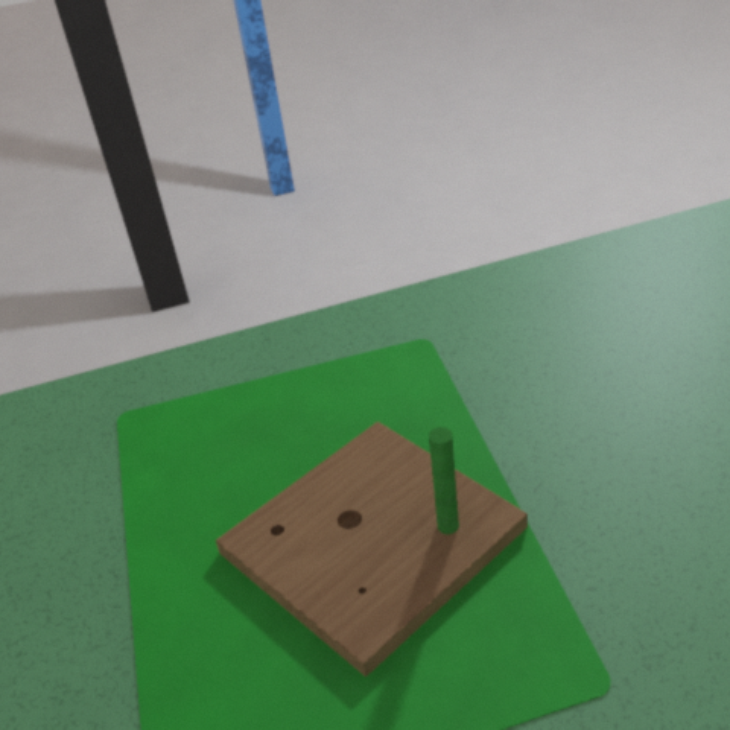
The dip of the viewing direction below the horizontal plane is 38 degrees.
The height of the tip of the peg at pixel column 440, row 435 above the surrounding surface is 0.065m.
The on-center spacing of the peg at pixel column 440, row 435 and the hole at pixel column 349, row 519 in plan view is 0.053m.
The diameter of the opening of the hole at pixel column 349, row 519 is 0.013m.
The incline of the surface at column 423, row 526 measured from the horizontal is 0 degrees.
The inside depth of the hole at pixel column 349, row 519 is 0.006m.
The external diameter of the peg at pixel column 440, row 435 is 0.011m.
